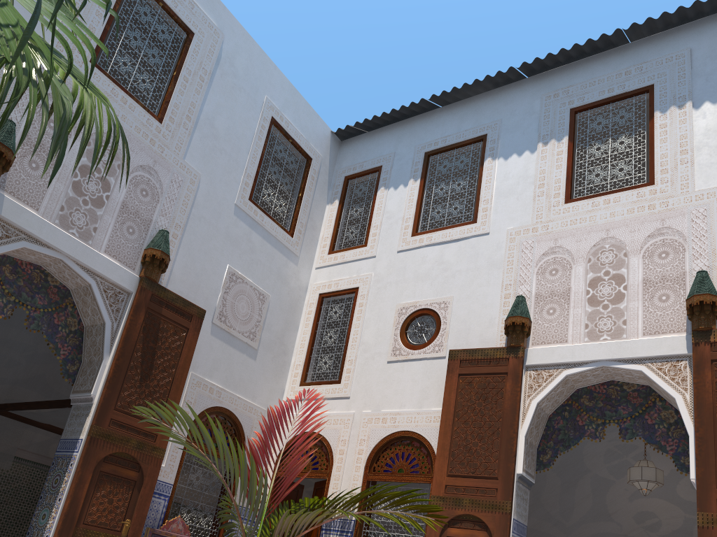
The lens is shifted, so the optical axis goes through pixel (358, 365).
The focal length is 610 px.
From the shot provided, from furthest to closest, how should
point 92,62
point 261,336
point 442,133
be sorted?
point 442,133 > point 261,336 > point 92,62

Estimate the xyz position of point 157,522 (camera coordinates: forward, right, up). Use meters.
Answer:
(4.47, -1.46, -1.15)

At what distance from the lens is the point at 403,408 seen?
4.90 m

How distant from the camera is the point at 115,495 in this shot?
4.11 m

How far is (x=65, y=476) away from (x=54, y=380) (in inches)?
125

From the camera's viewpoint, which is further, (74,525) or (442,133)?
(442,133)

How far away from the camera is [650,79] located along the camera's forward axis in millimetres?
4829

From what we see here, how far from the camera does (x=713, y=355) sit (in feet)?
12.2

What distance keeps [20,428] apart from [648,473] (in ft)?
19.4

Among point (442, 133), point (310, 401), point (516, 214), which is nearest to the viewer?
point (310, 401)

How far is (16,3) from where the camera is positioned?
12.7 ft

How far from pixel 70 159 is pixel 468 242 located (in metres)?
3.09

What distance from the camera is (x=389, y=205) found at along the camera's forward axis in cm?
593

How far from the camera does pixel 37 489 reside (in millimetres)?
6517

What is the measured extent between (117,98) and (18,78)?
2325mm

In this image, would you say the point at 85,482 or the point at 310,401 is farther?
the point at 310,401

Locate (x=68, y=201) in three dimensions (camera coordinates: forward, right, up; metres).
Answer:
(4.07, -1.92, 1.09)

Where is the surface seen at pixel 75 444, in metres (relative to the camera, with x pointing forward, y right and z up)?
(4.05, -1.86, -0.52)

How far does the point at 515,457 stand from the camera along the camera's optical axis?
13.7 ft

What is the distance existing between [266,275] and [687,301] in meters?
3.43

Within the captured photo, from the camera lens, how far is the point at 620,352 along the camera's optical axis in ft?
13.4

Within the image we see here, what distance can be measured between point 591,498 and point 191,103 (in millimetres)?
5154
